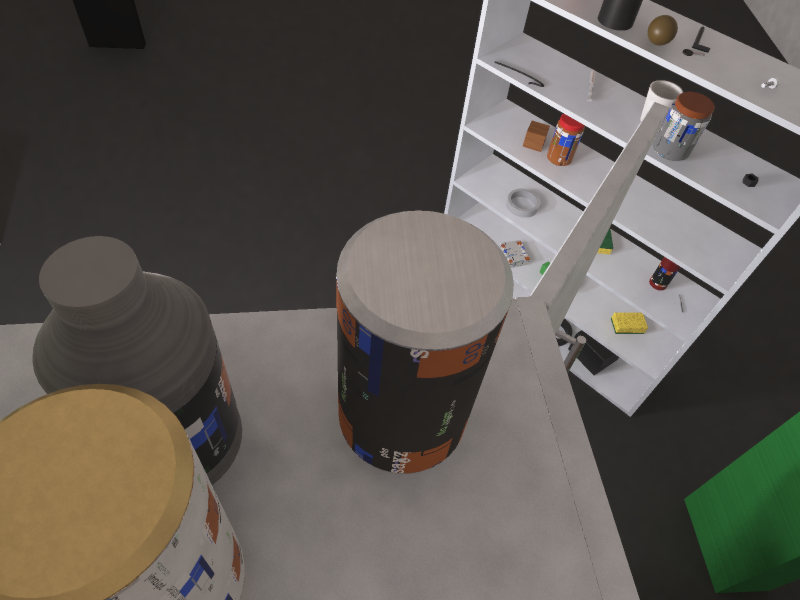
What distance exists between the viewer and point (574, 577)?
0.28 meters

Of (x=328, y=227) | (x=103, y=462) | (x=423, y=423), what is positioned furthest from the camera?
(x=328, y=227)

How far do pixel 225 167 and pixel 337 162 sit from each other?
0.44 m

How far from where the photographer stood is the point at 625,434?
5.933 feet

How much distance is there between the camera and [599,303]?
1.83 meters

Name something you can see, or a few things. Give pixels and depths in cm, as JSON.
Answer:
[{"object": "bottle", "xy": [136, 342], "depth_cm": 20.9}]

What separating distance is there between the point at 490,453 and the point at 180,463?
178 millimetres

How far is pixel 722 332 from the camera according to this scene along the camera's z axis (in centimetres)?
206.4

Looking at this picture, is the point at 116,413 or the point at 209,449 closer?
the point at 116,413

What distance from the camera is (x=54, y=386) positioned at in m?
0.21

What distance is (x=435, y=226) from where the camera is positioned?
0.774ft

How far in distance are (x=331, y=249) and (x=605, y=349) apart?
3.207ft

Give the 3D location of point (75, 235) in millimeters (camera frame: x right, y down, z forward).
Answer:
(-1125, -224, 2110)

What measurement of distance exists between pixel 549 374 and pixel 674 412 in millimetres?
1728

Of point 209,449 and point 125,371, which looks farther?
point 209,449

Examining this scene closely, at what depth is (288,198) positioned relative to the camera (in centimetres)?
229.5

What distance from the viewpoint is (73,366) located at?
0.681ft

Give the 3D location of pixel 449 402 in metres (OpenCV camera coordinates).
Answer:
(0.020, 0.041, 0.243)
